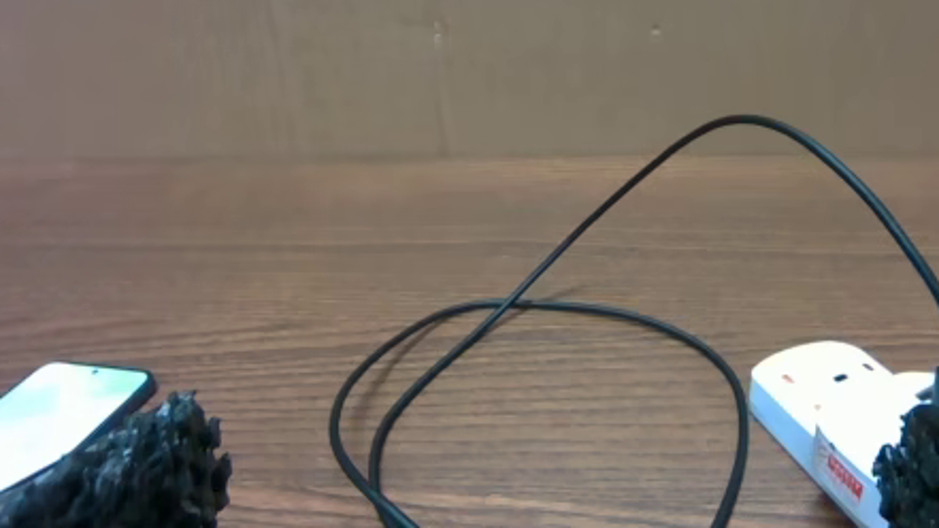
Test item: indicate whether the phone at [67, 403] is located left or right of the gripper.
Left.
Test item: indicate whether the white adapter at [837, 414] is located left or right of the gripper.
Right.
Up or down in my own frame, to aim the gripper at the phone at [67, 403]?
Down.
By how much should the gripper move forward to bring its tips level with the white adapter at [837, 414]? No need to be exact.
5 in.
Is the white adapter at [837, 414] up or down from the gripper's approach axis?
Down.
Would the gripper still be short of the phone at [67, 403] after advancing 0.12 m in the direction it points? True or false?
True.
